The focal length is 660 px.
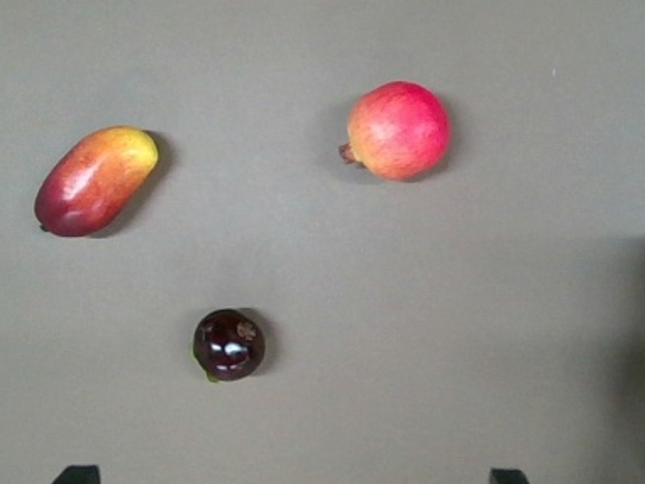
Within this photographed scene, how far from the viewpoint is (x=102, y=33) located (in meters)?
0.599

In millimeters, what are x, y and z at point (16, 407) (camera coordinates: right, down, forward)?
(-293, 158, 627)

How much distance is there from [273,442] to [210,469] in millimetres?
66

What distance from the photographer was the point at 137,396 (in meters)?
0.605

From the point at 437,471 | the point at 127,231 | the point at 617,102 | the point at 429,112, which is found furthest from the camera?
the point at 127,231

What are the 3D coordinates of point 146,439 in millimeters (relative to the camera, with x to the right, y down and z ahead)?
(-163, 183, 606)

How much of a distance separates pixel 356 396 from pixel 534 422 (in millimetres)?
152

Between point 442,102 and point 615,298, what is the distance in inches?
8.50

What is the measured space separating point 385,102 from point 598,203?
0.648ft

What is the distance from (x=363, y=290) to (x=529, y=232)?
0.147 metres

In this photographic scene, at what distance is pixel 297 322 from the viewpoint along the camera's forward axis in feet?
1.894

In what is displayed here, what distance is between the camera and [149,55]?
59.2 cm

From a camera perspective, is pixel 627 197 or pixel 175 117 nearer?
pixel 627 197

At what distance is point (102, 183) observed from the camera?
548mm

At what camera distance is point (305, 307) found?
1.888 feet

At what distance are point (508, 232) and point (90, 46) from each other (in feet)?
1.337

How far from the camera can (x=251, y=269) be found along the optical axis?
1.911 ft

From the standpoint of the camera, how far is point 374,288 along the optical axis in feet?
1.852

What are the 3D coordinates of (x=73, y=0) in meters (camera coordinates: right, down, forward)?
(-0.226, -0.220, 0.603)

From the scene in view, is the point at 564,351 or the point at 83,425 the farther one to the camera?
the point at 83,425

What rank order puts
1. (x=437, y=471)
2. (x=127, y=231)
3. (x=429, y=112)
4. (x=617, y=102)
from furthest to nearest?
(x=127, y=231)
(x=437, y=471)
(x=617, y=102)
(x=429, y=112)

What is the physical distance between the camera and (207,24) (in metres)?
0.582

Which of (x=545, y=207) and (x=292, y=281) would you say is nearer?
(x=545, y=207)
